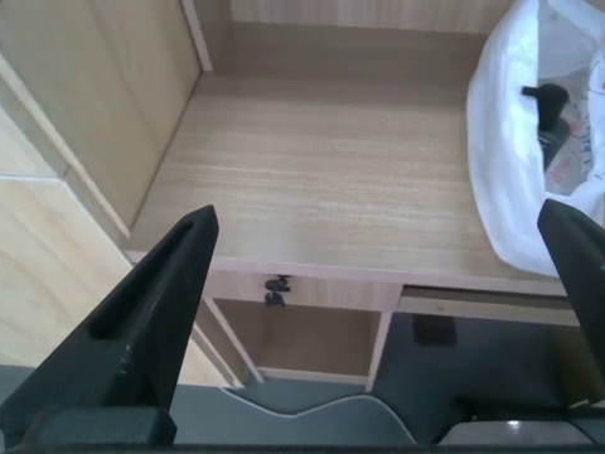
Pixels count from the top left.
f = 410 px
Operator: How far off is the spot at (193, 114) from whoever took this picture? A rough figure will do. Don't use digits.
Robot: fifty-seven centimetres
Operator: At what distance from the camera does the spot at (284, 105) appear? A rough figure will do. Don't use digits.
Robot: fifty-seven centimetres
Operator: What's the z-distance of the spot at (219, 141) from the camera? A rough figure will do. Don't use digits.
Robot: fifty-four centimetres
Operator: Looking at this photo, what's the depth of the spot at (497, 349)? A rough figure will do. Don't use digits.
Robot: one hundred one centimetres
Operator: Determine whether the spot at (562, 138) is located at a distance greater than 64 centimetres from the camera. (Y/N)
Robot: N
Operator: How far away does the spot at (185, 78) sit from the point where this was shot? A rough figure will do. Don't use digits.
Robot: fifty-eight centimetres
